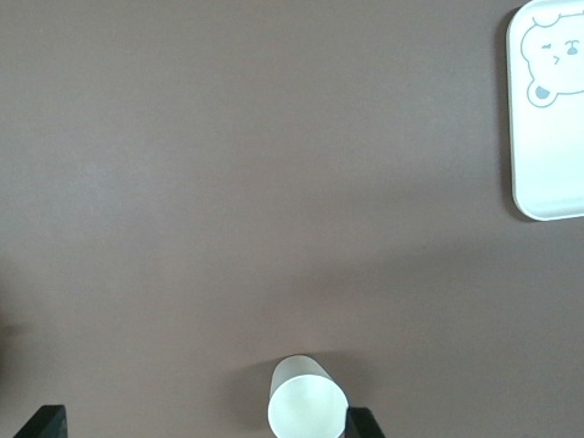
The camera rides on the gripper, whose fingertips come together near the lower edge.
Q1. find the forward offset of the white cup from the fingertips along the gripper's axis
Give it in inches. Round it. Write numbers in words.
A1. Eleven inches.

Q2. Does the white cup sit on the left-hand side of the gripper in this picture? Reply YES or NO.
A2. NO.

